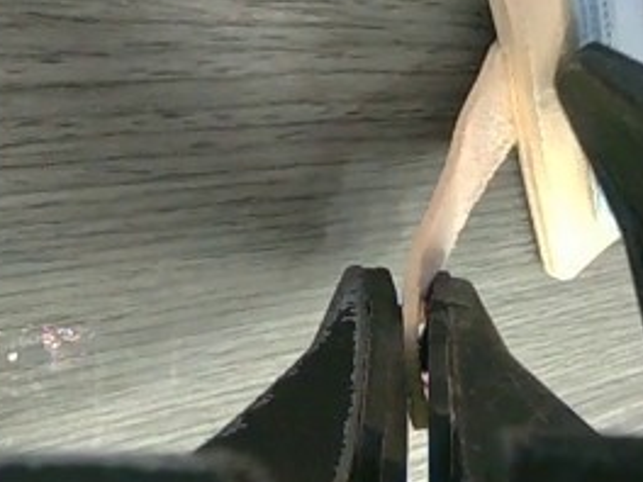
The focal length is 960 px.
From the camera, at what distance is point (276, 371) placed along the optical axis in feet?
0.532

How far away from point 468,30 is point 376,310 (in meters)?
0.049

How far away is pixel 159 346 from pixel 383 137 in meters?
0.046

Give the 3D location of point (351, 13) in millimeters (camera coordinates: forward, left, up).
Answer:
(131, -4, 32)

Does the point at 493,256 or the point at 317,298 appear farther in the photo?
the point at 493,256

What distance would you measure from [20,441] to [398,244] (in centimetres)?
6.5

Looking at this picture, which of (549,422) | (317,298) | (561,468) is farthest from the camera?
(317,298)

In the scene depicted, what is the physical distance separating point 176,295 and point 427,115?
1.85 inches

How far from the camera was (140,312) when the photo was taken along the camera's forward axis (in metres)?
0.139

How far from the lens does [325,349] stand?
0.109 metres

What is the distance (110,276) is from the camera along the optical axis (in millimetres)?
133

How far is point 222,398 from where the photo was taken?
0.519 feet

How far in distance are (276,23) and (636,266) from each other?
69mm

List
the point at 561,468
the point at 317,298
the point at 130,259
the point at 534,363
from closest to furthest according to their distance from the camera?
1. the point at 561,468
2. the point at 130,259
3. the point at 317,298
4. the point at 534,363

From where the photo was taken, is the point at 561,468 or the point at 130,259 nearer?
the point at 561,468

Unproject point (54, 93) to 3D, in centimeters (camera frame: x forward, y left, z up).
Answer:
(11.5, 3.1, 1.7)

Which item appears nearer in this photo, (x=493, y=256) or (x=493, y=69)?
(x=493, y=69)

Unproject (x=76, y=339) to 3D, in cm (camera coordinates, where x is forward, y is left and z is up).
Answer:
(13.6, 3.3, -1.3)

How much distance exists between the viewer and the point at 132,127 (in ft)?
0.403

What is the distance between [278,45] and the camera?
0.419 feet

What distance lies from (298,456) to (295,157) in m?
0.067

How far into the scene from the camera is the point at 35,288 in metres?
0.128

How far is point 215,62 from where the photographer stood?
0.124 meters
